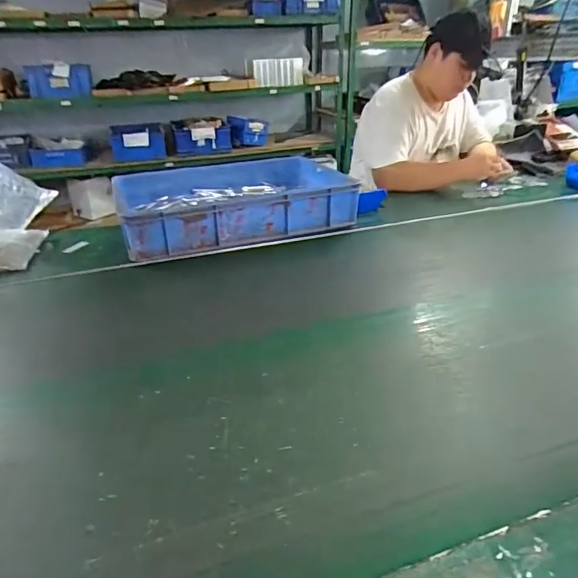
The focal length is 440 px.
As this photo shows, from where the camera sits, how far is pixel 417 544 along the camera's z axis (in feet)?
1.63

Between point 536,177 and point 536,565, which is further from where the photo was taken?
point 536,177

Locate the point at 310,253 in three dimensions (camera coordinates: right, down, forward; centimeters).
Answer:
(5.8, -9.5, 118.0)

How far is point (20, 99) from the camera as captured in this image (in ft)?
7.64

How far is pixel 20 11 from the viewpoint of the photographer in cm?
205.1

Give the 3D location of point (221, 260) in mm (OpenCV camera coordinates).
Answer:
(-176, -73, 1134)

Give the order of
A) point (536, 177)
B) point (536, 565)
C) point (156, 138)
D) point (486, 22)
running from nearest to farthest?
point (536, 565), point (486, 22), point (536, 177), point (156, 138)

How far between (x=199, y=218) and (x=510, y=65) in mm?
1787

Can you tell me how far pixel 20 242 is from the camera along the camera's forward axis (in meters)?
1.03

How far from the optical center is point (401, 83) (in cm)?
146.3

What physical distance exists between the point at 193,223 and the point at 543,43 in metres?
1.59

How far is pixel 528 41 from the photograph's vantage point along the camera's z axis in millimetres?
1724

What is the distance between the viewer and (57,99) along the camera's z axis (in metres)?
2.36

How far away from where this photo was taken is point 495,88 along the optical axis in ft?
6.18

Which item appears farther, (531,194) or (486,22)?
(531,194)

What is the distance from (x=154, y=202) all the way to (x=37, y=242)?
0.32 m

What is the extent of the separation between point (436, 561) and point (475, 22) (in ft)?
4.58

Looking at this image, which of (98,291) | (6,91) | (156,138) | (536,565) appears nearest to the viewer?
(536,565)

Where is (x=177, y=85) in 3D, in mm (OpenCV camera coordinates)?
(-645, -1184, 2549)

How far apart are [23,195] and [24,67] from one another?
1.73m

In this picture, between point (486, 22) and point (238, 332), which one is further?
point (486, 22)

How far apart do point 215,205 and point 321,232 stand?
294mm

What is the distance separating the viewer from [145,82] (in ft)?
7.93
